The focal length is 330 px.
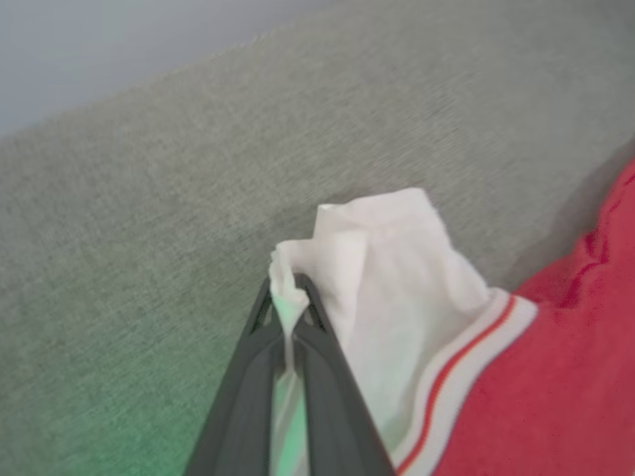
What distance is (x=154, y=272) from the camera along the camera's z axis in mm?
117

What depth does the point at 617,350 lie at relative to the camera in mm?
144

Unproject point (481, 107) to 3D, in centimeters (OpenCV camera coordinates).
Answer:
(9.1, -7.3, 18.0)

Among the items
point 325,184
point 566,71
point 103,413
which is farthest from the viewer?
point 566,71

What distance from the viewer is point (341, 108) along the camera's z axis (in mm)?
159

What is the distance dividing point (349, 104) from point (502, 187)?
87 millimetres

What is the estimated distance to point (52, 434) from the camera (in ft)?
0.32

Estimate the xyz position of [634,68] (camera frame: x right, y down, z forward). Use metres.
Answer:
(0.234, -0.125, 0.236)

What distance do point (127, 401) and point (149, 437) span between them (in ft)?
0.04

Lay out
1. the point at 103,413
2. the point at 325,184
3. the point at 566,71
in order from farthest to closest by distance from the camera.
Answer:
1. the point at 566,71
2. the point at 325,184
3. the point at 103,413

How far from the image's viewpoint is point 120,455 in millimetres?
99

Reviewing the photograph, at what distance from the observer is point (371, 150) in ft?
0.51

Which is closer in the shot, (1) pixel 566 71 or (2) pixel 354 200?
(2) pixel 354 200

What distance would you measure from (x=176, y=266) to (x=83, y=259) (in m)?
0.03

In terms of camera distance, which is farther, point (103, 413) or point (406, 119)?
point (406, 119)

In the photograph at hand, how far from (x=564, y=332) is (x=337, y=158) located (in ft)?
0.40

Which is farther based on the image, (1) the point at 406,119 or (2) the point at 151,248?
(1) the point at 406,119

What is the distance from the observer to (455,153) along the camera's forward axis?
16.6cm

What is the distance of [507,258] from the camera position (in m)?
0.15

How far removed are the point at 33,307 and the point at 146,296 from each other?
3.9 cm

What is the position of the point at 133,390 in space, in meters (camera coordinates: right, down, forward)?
(-0.062, 0.052, 0.105)

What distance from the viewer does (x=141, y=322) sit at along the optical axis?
11.1 centimetres

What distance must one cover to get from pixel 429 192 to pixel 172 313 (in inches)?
4.81
